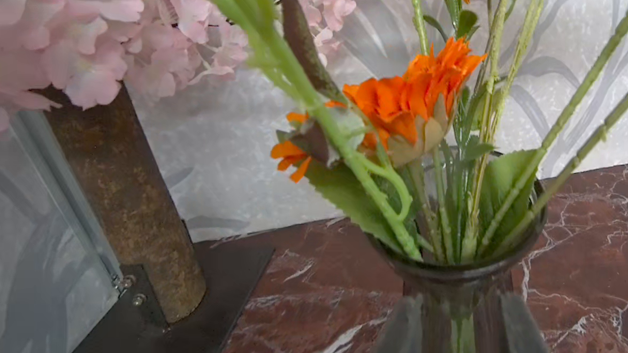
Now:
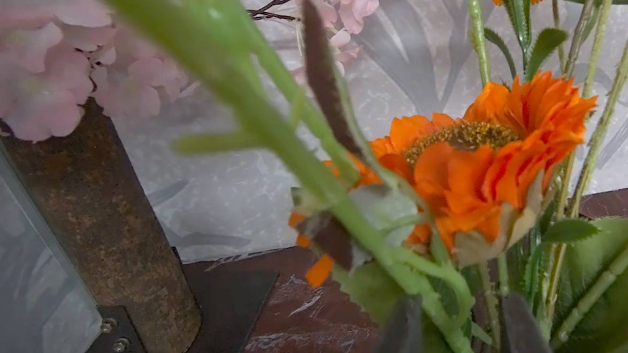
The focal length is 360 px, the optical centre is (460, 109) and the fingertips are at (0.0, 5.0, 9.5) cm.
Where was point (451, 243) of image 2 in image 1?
[386, 147]
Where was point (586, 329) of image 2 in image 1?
[499, 233]
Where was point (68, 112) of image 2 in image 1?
[109, 86]
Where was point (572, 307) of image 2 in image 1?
[491, 219]
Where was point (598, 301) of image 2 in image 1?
[508, 211]
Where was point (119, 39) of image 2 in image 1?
[144, 33]
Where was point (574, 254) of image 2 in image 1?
[493, 179]
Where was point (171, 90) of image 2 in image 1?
[182, 77]
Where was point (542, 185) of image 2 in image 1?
[446, 106]
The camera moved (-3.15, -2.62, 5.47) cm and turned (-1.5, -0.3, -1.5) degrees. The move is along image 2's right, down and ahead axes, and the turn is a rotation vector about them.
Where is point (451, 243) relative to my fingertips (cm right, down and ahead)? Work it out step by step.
Same point in image 1: (386, 147)
Lens distortion: small
Without the rotation = (386, 147) rotated by (1.5, 0.3, 1.5) degrees = (387, 136)
Disparity in y = 136 − 243 = -107 px
Pixels from centre = 136 − 109 = 27 px
Depth = (focal length × move down − pixels from centre × move ahead) / disparity = (360 × (-2.62) − 27 × 5.47) / (-107) = (-943.2 − 147.69) / (-107) = -1090.89 / (-107) = 10.2 cm
Right of the camera ≈ -0.3 cm
Down from the camera ≈ 3.6 cm
Offset = (right, down, depth) − fingertips = (-0.3, 3.6, 10.2) − (0.0, 5.0, 9.5) = (-0.3, -1.4, 0.7) cm
Between the fingers? maybe
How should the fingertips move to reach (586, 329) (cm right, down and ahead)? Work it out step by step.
Same point in image 1: (499, 233)
Lens distortion: small
Without the rotation = (499, 233) rotated by (1.5, 0.3, 1.5) degrees = (497, 224)
Disparity in y = 224 − 329 = -105 px
Pixels from centre = 224 − 109 = 115 px
Depth = (focal length × move down − pixels from centre × move ahead) / disparity = (360 × (-2.62) − 115 × 5.47) / (-105) = (-943.2 − 629.05) / (-105) = -1572.25 / (-105) = 15.0 cm
Right of the camera ≈ 5.2 cm
Down from the camera ≈ 8.6 cm
Offset = (right, down, depth) − fingertips = (5.2, 8.6, 15.0) − (0.0, 5.0, 9.5) = (5.2, 3.6, 5.5) cm
Between the fingers? no
